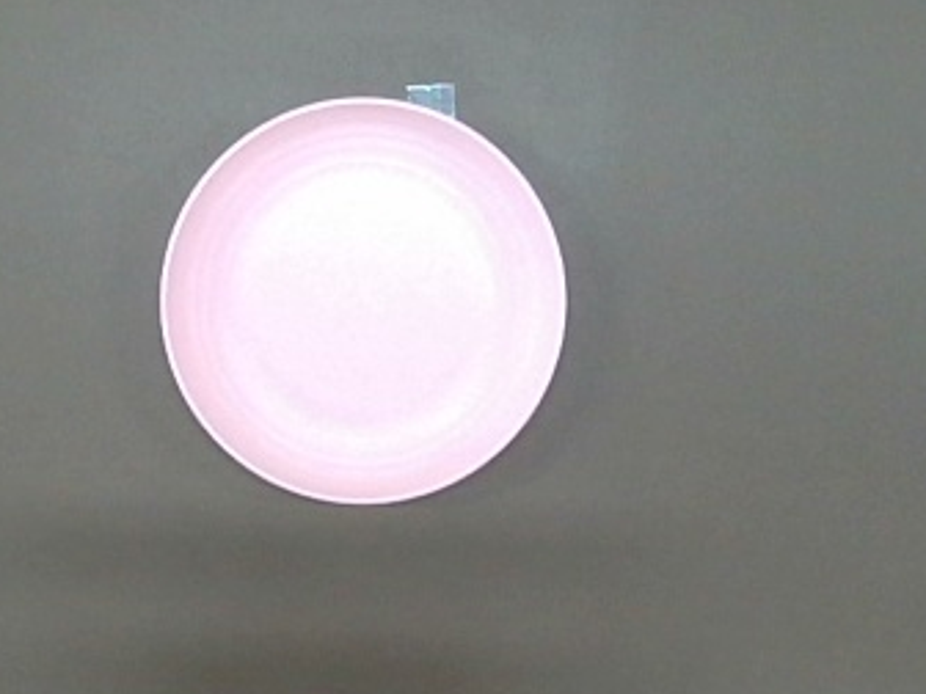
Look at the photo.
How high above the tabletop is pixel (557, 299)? About 1.9 cm.
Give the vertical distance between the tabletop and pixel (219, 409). About 1.8 cm.
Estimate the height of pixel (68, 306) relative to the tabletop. About 0.0 cm.
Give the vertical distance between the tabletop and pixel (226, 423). About 1.8 cm.
